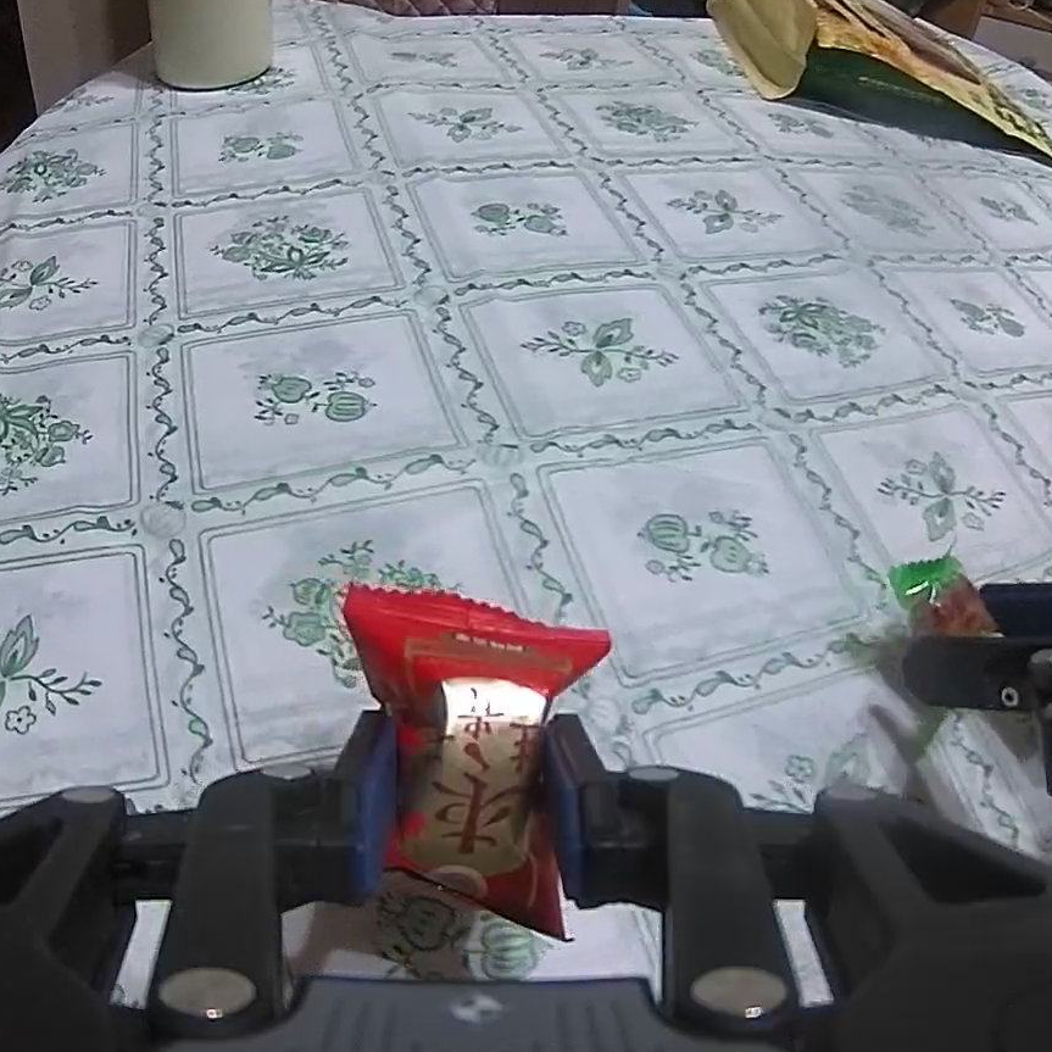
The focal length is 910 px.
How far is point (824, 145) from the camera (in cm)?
45.1
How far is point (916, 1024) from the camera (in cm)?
5.2
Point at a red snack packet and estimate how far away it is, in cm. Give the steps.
Position in the image: (462, 673)
Edges: (436, 882), (479, 604)
Span in the image = √((479 − 436)² + (882 − 604)²) = 281 px
True span ≈ 4.9 cm
Distance from the camera = focal length × true span / span in the image = 910 × 4.9 / 281 = 15.9 cm
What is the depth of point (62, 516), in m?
0.251
